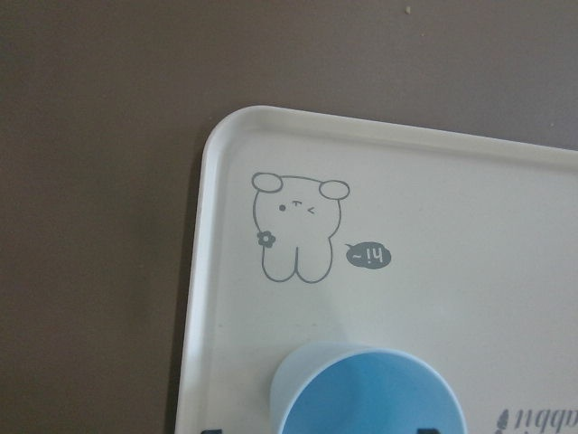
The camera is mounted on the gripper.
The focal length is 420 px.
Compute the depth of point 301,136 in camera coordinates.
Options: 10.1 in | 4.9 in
10.1 in
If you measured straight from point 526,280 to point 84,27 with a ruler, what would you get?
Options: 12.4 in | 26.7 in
12.4 in
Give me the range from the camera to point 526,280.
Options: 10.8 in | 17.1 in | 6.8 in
10.8 in
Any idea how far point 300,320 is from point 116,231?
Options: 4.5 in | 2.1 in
4.5 in
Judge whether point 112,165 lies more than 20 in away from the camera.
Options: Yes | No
No
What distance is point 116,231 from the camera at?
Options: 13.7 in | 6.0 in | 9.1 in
9.1 in
